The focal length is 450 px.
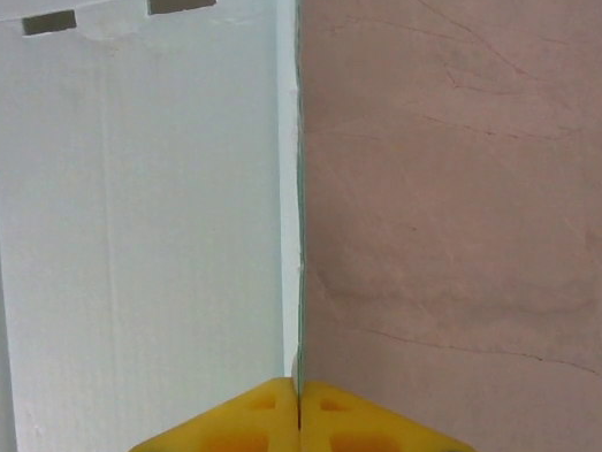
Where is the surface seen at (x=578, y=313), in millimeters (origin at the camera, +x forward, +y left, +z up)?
(155, -95, -30)

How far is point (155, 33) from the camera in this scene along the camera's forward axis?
13.5 cm

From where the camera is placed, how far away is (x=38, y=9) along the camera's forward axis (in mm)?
138

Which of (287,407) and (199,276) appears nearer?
(287,407)

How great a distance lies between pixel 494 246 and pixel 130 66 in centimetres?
13.2

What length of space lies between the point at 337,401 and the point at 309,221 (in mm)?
82

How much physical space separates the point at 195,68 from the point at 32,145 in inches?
2.27

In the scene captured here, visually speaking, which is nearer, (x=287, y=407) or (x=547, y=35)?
(x=287, y=407)

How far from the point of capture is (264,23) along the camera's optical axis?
0.135 meters

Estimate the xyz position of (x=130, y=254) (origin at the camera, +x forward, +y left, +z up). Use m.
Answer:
(0.140, 0.053, -0.009)

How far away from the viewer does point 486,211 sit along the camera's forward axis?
0.156 m

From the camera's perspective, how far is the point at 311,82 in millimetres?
157

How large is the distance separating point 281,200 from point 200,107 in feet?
0.122

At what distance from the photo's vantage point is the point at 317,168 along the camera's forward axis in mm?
156

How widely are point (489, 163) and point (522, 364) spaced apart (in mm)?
70

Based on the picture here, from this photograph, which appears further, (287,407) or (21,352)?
(21,352)

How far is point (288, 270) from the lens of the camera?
0.455 feet

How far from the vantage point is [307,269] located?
155 millimetres

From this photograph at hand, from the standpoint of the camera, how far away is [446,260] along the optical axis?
155 millimetres

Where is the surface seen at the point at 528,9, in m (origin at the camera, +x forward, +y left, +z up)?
(0.157, -0.078, 0.074)

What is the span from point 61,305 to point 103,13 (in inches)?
3.59
